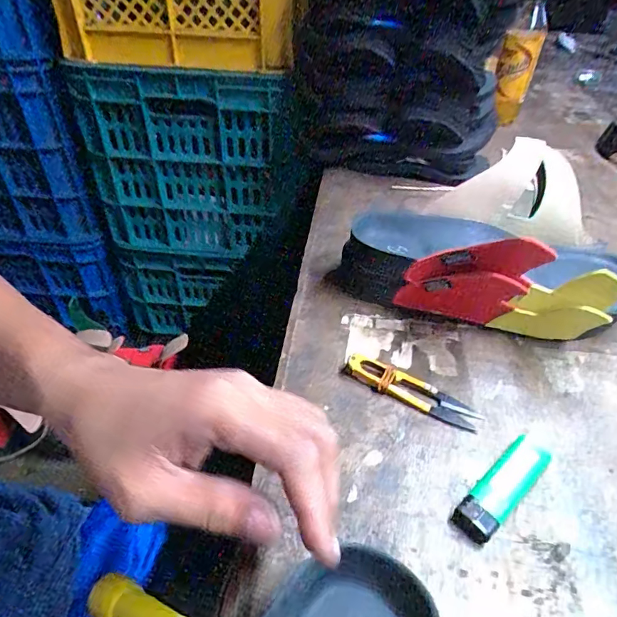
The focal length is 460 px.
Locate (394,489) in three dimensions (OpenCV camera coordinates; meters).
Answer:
(0.054, 0.113, 0.287)

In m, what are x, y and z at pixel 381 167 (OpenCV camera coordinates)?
(0.100, -0.194, 0.633)

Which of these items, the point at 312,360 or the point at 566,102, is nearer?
the point at 312,360

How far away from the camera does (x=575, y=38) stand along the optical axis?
869mm

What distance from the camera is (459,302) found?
37.4cm

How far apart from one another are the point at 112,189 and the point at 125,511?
2.170 ft

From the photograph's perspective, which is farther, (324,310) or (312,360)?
(324,310)

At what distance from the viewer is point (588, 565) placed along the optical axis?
25.6 centimetres

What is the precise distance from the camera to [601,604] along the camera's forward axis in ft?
0.80

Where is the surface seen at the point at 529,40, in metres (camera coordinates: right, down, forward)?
(0.305, -0.370, 0.636)

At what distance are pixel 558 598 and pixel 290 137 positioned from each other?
62.0 cm

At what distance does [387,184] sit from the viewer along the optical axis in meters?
0.59

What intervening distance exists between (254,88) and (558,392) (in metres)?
0.52

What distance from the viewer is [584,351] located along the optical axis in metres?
0.38

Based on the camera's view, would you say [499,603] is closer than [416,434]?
Yes

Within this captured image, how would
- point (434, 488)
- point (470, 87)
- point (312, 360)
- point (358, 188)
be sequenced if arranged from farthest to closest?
1. point (358, 188)
2. point (470, 87)
3. point (312, 360)
4. point (434, 488)

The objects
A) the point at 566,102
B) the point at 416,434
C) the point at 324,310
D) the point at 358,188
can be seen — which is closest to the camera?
the point at 416,434

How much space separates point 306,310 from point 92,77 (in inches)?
19.01

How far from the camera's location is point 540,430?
1.057 ft

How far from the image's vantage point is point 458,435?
31.8cm

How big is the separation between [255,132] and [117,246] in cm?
33.0

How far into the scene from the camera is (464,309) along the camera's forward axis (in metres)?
0.38

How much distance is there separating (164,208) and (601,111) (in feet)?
2.51
